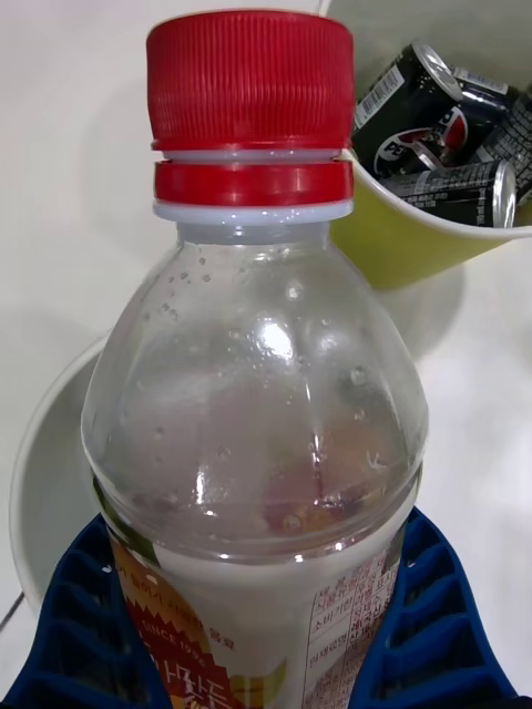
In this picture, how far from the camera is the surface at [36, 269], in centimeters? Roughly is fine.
44 cm

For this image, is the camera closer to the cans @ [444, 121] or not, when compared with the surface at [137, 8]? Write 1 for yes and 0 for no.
1

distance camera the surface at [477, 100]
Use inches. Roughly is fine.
13 in

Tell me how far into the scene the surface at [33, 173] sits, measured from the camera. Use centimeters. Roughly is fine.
45 cm

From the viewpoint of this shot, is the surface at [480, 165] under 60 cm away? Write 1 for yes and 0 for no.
1

